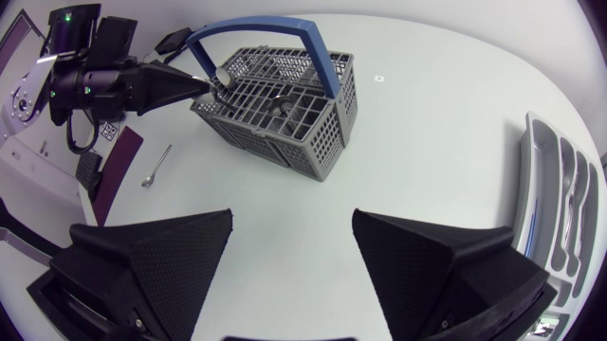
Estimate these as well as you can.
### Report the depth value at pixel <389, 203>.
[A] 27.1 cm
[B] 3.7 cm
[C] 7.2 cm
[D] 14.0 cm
A

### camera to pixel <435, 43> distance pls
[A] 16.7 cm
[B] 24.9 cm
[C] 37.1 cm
C

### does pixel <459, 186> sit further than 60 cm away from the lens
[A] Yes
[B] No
B

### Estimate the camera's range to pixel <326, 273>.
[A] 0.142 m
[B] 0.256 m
B

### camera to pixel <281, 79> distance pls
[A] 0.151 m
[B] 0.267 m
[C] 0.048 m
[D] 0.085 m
B

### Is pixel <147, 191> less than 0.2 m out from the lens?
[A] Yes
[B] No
B

